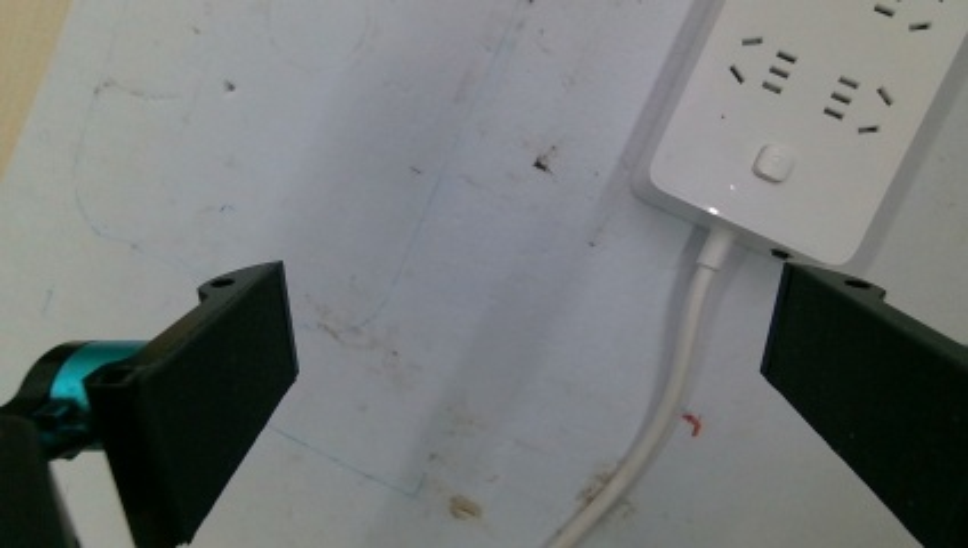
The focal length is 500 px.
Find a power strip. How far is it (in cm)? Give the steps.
Location: (811, 76)
Endpoints: (693, 51), (909, 144)
Size in the image = sqrt((909 - 693)^2 + (144 - 51)^2) = 235 px
True size ≈ 8.9 cm
Depth = focal length * true size / size in the image = 500 * 8.9 / 235 = 18.9 cm
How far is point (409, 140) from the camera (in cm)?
23.2
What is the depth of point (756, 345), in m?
0.220
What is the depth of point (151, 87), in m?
0.242
